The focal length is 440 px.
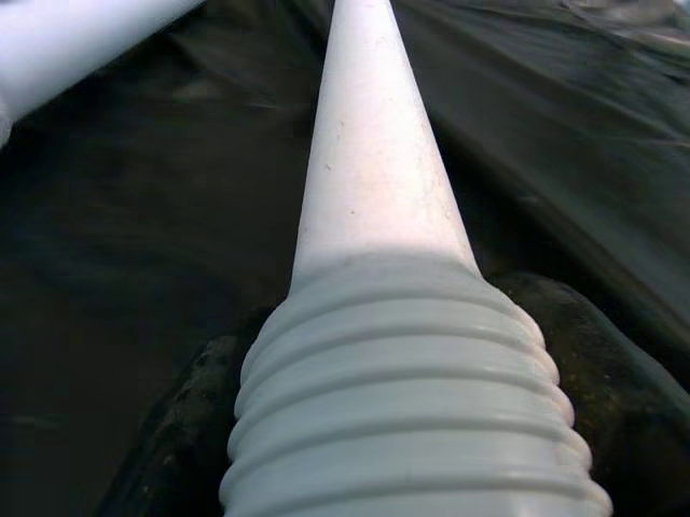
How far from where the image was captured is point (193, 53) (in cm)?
23.4

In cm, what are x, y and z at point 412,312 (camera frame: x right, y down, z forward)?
(0.9, 0.8, 5.6)

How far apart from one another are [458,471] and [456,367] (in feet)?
0.038

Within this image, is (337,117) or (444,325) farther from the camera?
(337,117)

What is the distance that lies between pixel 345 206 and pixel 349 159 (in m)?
0.014

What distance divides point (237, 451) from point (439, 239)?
4.5 cm

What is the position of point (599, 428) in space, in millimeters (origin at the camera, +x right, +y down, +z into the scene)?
(34, 23, 58)

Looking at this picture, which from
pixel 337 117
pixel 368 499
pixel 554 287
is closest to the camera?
pixel 368 499

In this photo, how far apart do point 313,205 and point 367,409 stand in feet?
0.153

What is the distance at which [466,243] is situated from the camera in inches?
3.22

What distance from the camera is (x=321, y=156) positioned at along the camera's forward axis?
9.7 cm

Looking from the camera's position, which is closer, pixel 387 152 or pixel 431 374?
pixel 431 374

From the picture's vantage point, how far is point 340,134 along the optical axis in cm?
9.8

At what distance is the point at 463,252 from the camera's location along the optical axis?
0.077 meters

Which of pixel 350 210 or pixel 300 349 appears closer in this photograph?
pixel 300 349

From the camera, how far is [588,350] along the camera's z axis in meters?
0.062

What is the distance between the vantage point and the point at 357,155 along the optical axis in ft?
0.297

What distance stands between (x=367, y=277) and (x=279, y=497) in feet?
0.095

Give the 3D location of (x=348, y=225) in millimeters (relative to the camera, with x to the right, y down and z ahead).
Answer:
(1, -5, 76)

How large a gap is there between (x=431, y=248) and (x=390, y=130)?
0.037 m

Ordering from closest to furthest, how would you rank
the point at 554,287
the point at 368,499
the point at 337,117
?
1. the point at 368,499
2. the point at 554,287
3. the point at 337,117

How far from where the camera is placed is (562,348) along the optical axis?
0.064 meters

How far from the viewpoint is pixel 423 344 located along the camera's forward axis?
0.180 ft
